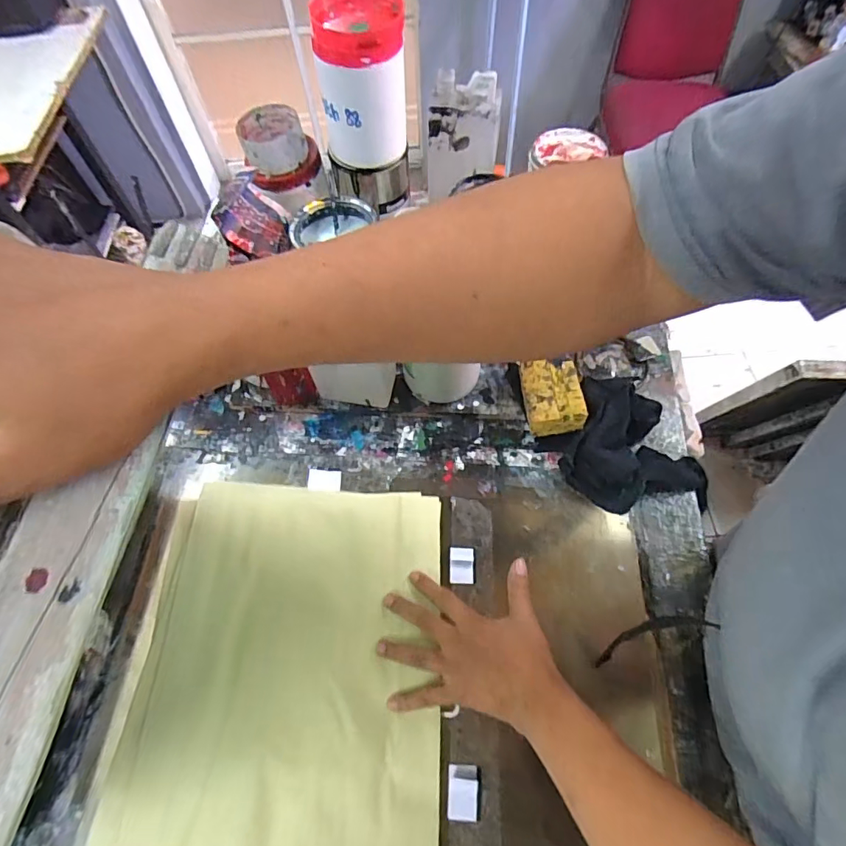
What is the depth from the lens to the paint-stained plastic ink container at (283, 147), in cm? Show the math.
Edge pixels: (264, 104), (292, 189)
Real span parallel to the image plane ≈ 11.7 cm
Span in the image = √((292 − 264)² + (189 − 104)²) = 89 px
Focal length ≈ 490 px
Depth = focal length × real span ÷ span in the image = 490 × 11.7 ÷ 89 = 64.4 cm
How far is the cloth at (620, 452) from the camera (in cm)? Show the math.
Edge pixels: (559, 468), (703, 469)
Real span parallel to the image plane ≈ 17.7 cm
Span in the image = √((703 − 559)² + (469 − 468)²) = 144 px
Depth = focal length × real span ÷ span in the image = 490 × 17.7 ÷ 144 = 60.2 cm
